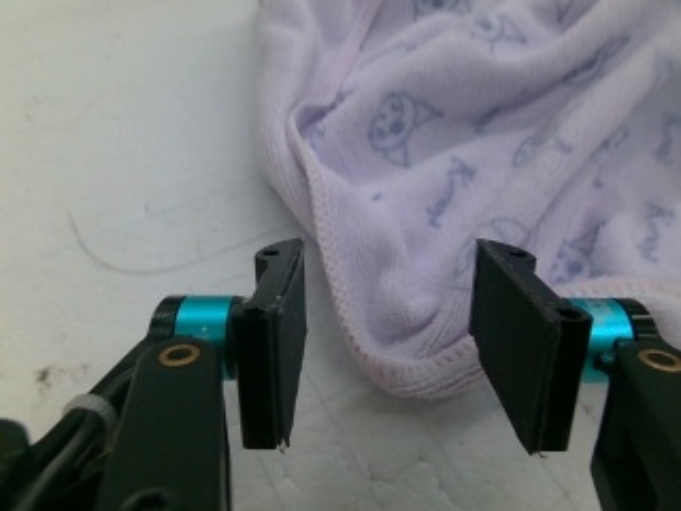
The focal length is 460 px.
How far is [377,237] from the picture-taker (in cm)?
11.6

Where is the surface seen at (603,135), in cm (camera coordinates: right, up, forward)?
(8.8, 4.0, 15.3)

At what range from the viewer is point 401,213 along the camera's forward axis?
13.4 cm

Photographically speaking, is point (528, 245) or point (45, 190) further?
point (45, 190)

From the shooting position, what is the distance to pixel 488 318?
92 mm

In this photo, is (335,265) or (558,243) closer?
(335,265)

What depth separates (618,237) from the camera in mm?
143

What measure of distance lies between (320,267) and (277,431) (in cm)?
6.3

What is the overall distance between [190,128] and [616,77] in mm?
155

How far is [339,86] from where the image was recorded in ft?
0.56

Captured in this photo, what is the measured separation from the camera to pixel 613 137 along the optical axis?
15.9 cm

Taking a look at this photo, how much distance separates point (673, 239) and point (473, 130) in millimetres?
73

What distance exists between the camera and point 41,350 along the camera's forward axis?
124 millimetres

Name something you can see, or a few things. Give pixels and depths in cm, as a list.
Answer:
- towel (533, 137): 15.4 cm

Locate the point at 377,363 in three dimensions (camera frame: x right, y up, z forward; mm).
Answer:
(9, -25, 106)

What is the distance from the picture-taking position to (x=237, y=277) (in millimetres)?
140

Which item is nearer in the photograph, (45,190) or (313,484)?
(313,484)

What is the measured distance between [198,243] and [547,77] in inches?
5.10
